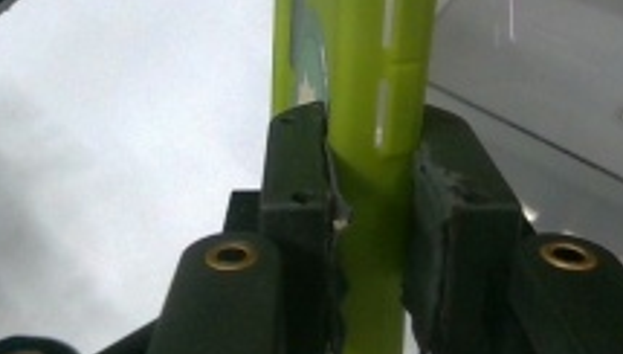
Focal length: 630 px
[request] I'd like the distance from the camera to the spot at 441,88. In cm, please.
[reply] 32.2
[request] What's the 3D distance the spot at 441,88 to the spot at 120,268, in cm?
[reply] 18.6
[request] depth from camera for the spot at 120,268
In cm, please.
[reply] 31.8
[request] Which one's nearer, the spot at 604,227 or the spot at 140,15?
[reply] spot at 604,227
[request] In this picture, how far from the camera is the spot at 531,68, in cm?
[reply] 31.4
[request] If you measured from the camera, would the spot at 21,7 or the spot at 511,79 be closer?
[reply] spot at 511,79
